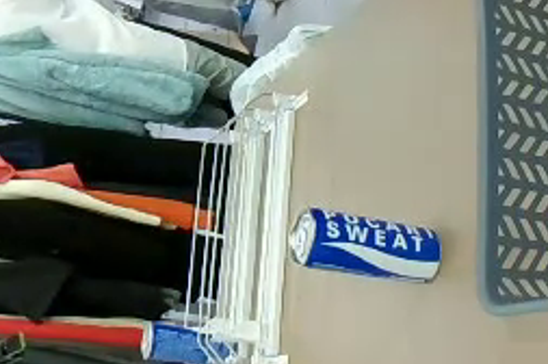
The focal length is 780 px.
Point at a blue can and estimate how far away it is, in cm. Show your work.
Pixel: (328, 239)
Opposite edges: (361, 275), (369, 219)
Size in the image = √((369 − 361)² + (275 − 219)²) = 57 px
True size ≈ 5.0 cm
Distance from the camera = focal length × true size / size in the image = 780 × 5.0 / 57 = 68.4 cm
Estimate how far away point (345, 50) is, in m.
1.031
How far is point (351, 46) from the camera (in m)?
1.011
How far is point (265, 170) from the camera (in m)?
1.247
